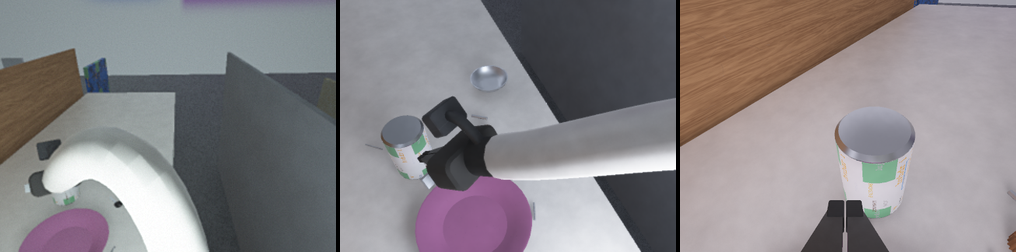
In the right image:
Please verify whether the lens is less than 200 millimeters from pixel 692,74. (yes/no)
no
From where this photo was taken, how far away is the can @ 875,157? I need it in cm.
About 15.6 centimeters from the camera.
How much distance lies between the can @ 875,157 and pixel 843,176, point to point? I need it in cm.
roughly 5.7 centimeters
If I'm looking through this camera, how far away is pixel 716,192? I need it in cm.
Estimated at 26.9 centimeters.
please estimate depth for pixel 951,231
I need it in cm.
Roughly 21.0 centimeters from the viewpoint.
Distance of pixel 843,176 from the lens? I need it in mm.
Close to 199 millimeters.
